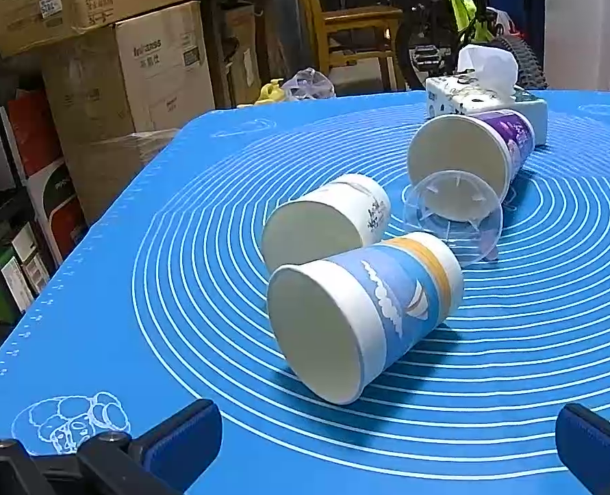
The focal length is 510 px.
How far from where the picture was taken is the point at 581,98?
0.620 m

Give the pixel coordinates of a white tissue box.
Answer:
(484, 94)

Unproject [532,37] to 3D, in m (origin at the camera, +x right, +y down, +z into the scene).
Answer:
(0.952, -0.942, 1.946)

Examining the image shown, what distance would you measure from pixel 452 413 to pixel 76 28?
95.8 centimetres

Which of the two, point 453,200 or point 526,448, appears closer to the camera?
point 526,448

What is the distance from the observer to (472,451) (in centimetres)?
20.0

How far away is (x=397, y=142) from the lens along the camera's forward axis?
0.530 meters

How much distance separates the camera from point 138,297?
0.348 metres

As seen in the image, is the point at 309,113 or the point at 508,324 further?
the point at 309,113

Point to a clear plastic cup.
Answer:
(453, 214)

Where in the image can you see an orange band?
(430,264)

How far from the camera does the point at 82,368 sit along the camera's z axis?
291 mm

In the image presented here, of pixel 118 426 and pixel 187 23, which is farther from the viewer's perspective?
pixel 187 23

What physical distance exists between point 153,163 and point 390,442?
47.6 cm

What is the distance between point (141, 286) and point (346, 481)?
22.1cm

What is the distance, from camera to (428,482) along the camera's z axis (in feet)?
0.629

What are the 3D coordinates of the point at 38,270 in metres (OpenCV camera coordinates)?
(-0.657, 0.044, 1.133)

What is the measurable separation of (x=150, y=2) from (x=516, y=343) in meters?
1.105

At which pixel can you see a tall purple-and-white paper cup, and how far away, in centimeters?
(474, 149), 33.8 centimeters

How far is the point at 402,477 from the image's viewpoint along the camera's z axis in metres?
0.196

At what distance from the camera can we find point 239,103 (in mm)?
1698
